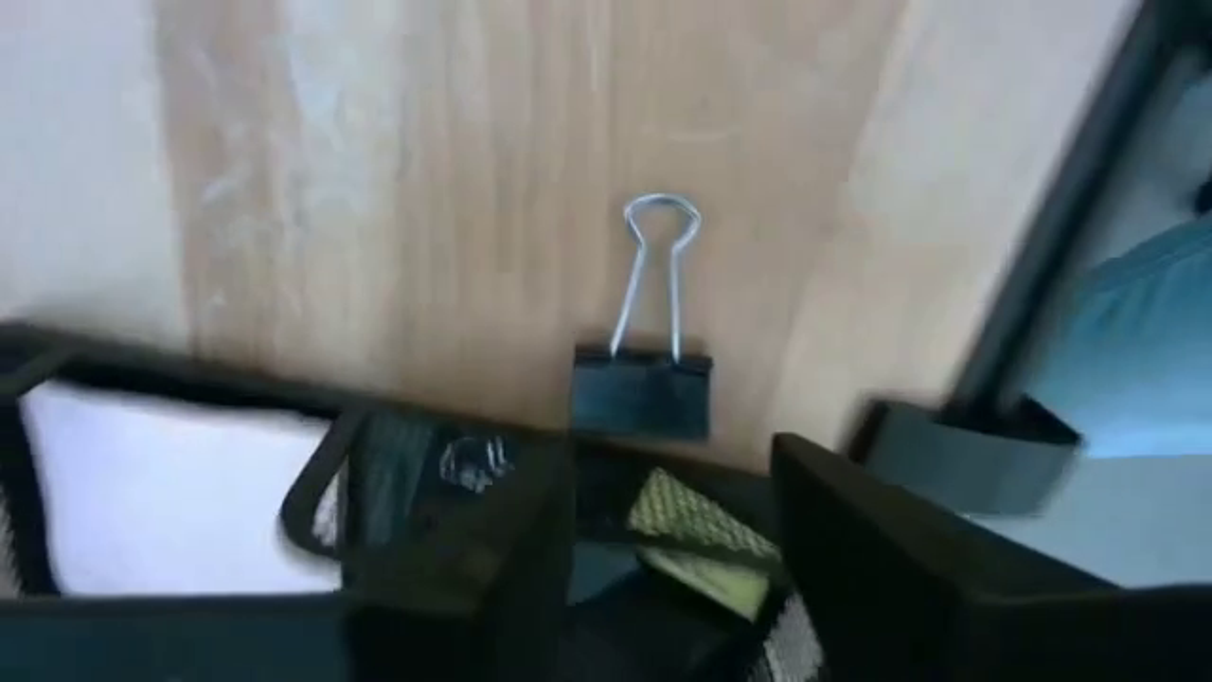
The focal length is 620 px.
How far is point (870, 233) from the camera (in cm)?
13.3
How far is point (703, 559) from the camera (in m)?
0.151
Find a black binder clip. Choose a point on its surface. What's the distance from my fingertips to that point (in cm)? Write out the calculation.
Where the fingertips would meet: pixel (667, 454), depth ≈ 11.0 cm
Black binder clip: pixel (641, 389), depth ≈ 14.2 cm
Forward = object depth - fingertip depth = 14.2 - 11.0 = 3.2 cm
Right of the fingertips ≈ -0.3 cm
Down from the fingertips ≈ -0.9 cm
Distance = √(forward² + right² + down²) = √(3.2² + (-0.3)² + (-0.9)²) = 3.3 cm
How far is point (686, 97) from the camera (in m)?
0.120
